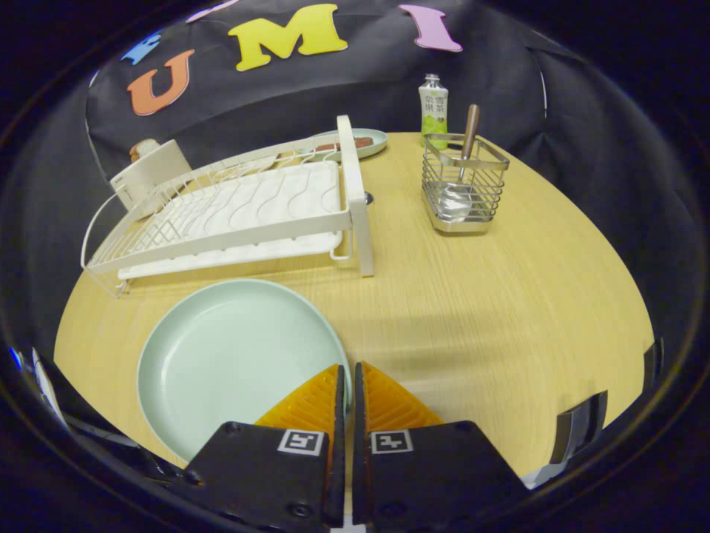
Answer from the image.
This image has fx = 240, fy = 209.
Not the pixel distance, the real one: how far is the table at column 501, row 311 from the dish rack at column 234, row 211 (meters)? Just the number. 0.370
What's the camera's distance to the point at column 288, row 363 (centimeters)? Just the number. 15.9
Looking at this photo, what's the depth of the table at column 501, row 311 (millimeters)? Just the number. 174
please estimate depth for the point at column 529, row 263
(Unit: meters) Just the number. 0.205
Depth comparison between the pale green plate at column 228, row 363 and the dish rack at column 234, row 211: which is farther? dish rack
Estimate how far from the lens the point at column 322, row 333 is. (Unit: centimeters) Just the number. 16.5
